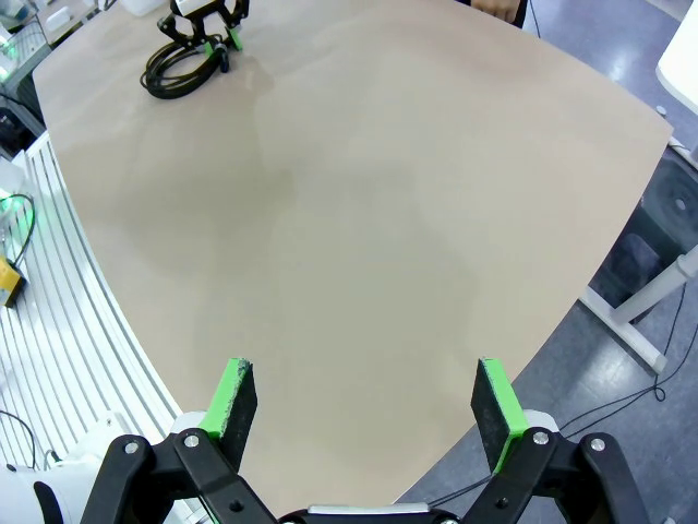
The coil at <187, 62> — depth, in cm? 50.5 centimeters
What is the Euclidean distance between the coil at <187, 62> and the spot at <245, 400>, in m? 0.568 meters
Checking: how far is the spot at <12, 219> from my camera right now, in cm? 66.3 centimeters
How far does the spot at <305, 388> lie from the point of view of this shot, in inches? 11.7 inches
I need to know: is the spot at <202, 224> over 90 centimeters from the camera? nope
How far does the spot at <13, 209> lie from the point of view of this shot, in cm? 66.9 centimeters
